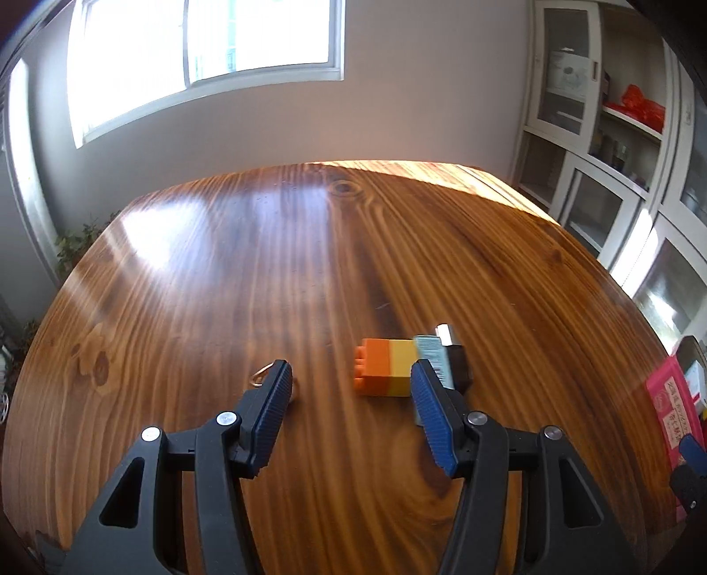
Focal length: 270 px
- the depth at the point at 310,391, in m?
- 0.196 metres, roughly.
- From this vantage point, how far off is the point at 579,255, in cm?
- Somewhere near 35.8 centimetres.
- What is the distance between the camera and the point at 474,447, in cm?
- I'd say 6.6 centimetres.
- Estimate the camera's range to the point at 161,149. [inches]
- About 34.2 inches.
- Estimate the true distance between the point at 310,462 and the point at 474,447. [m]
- Looks like 0.128 metres.
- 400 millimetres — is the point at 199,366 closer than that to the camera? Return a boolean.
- True
